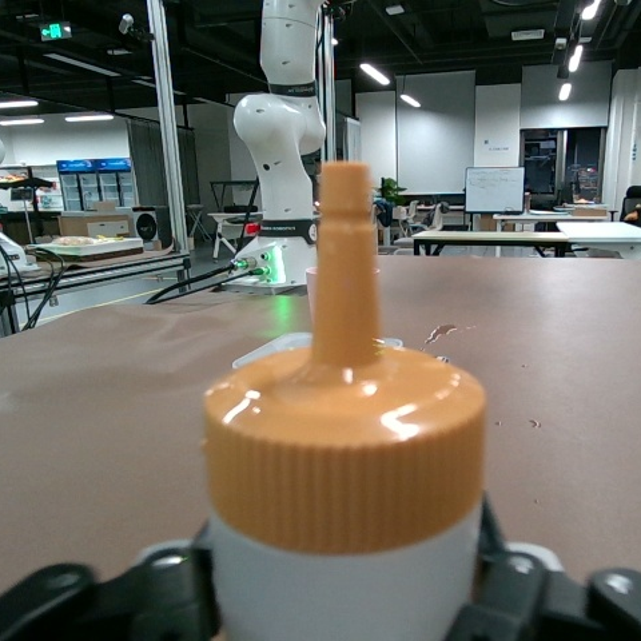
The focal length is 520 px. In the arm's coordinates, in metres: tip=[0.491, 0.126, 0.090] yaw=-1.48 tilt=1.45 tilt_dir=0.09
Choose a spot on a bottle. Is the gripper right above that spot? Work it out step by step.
Bottle: pixel (343, 446)
Going straight down, the gripper lands: below the picture
Offset right in the picture ≈ 0.003 m
Offset up in the picture ≈ -0.070 m, ignoring height (the point only appears above the landing spot because of the viewpoint)
Picture right, in the arm's axes = (cos(yaw), sin(yaw)) = (cos(-1.48), sin(-1.48)) = (0.091, -0.996)
Picture up, in the arm's axes = (-sin(yaw), cos(yaw)) = (0.996, 0.091)
Move = offset right · picture right + offset up · picture up = 0.003 · (0.091, -0.996) + (-0.070) · (0.996, 0.091) = (-0.069, -0.009) m
Goal = tip + move = (0.491, 0.126) + (-0.069, -0.009) = (0.422, 0.117) m
Length of the move = √((-0.069)² + (-0.009)²) = 0.070 m
Lined up (within 0.02 m)? 0.070 ≥ 0.02, so no
